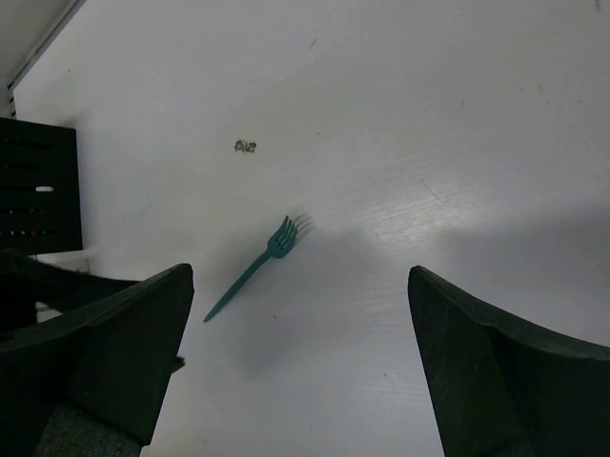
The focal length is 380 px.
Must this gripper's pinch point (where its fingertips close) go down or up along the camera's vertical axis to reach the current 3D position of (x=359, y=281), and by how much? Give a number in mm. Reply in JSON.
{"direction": "down", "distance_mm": 26}

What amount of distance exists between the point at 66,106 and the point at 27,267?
0.436 meters

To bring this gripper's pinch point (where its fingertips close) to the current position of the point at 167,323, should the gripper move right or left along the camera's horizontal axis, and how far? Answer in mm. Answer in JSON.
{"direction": "left", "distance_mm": 43}

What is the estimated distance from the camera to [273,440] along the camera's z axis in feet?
1.210

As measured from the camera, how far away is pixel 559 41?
223 mm

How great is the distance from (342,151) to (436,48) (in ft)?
0.334

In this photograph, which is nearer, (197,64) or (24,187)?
(197,64)

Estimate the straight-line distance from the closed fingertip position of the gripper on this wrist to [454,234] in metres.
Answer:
0.155

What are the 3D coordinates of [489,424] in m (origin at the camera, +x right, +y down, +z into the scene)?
(0.038, 0.043, 0.080)

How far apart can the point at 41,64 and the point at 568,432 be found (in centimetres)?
81.9

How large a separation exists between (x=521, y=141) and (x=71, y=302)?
0.348 m

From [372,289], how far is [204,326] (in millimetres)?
215

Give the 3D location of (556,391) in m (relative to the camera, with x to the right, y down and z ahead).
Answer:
(0.038, 0.026, 0.058)

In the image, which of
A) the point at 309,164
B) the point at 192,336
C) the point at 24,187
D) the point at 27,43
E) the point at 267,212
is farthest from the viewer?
the point at 27,43

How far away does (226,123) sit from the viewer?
0.384 meters

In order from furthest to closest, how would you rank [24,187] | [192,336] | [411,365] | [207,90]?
[24,187], [192,336], [207,90], [411,365]

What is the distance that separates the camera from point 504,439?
0.246ft

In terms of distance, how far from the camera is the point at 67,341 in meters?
0.075

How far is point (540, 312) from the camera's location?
0.234 metres

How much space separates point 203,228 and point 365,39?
251mm

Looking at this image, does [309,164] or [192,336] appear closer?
[309,164]

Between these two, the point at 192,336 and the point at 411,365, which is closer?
the point at 411,365

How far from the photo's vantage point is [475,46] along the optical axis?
0.817ft

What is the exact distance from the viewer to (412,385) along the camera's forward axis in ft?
0.934

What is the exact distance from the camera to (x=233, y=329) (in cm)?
39.2

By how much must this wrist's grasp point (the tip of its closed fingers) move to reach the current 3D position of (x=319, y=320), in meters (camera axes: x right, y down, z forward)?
(0.011, 0.064, 0.181)

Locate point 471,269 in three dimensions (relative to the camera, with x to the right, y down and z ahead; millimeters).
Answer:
(109, 30, 257)
